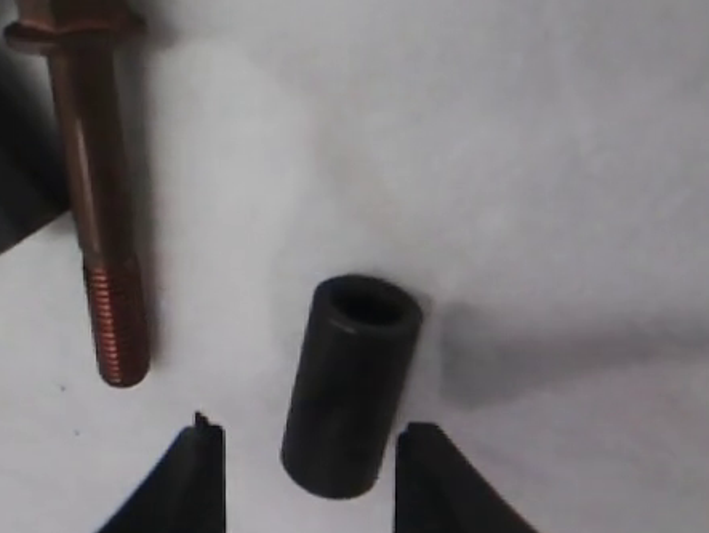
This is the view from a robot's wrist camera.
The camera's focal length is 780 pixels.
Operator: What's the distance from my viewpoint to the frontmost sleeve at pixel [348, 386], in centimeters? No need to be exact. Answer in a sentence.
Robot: The z-distance from the camera to the frontmost sleeve at pixel [348, 386] is 13 centimeters.
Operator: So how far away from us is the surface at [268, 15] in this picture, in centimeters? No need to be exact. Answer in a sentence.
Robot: In this image, the depth of the surface at [268, 15] is roughly 12 centimeters.
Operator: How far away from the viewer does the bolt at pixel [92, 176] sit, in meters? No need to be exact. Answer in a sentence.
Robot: The distance between the lens and the bolt at pixel [92, 176] is 0.13 meters.
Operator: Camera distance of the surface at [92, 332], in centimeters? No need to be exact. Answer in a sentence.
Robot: The depth of the surface at [92, 332] is 14 centimeters.
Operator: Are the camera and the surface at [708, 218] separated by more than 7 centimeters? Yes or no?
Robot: yes
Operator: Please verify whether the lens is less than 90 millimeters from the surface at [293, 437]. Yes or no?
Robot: no
